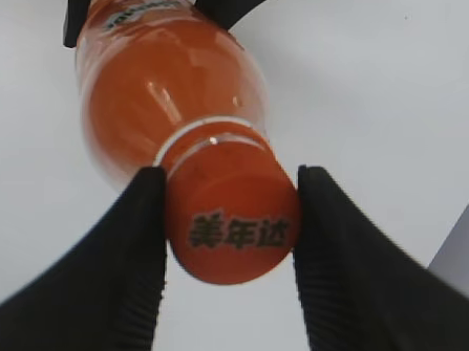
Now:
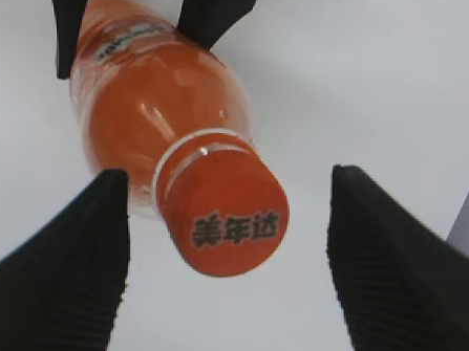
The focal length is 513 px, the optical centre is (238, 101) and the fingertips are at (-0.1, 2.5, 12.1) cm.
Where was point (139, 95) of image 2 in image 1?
[147, 72]
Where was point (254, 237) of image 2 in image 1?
[259, 244]
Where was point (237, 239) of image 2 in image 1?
[240, 244]
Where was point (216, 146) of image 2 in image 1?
[227, 136]
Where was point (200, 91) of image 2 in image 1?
[215, 74]
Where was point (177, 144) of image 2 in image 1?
[184, 129]
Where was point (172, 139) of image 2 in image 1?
[179, 124]
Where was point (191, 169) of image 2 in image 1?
[197, 160]
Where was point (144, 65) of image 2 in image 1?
[156, 40]
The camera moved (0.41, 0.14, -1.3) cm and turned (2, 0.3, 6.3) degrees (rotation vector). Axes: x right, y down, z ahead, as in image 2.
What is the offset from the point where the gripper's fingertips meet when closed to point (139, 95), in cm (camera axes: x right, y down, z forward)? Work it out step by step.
Match in image 1: (147, 72)
Lens distortion: small
Without the rotation = (147, 72) rotated by (-2, -0.3, -6.3) degrees = (143, 100)
Shift in y = 100 - 95 = 5 px, too small to triangulate
Depth ≈ 15.3 cm
Right of the camera = (x - centre x) * depth / focal length = (139 - 238) * 15.3 / 513 = -3.0 cm
Down from the camera = (y - centre y) * depth / focal length = (95 - 101) * 15.3 / 513 = -0.2 cm
From the fingertips = (right, down, depth) - fingertips = (-3.0, -0.2, 15.3) - (-0.1, 2.5, 12.1) = (-2.9, -2.7, 3.2) cm
If I closed now, would that point be between the fingertips? no
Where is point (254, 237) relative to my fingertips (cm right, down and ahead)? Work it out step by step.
Match in image 1: (259, 244)
Lens distortion: small
Without the rotation = (259, 244) rotated by (-2, -0.3, -6.3) degrees = (273, 260)
Shift in y = 260 - 237 = 23 px
Pixels from centre = 260 - 101 = 159 px
Depth = (focal length * move down - pixels from centre * move ahead) / shift = (513 * 0.14 - 159 * (-1.3)) / 23 = (71.82 - (-206.7)) / 23 = 278.52 / 23 = 12.1 cm
Right of the camera = (x - centre x) * depth / focal length = (254 - 238) * 12.1 / 513 = 0.4 cm
Down from the camera = (y - centre y) * depth / focal length = (237 - 101) * 12.1 / 513 = 3.2 cm
From the fingertips = (right, down, depth) - fingertips = (0.4, 3.2, 12.1) - (-0.1, 2.5, 12.1) = (0.5, 0.7, 0.0) cm
If I closed now, would that point be between the fingertips? yes
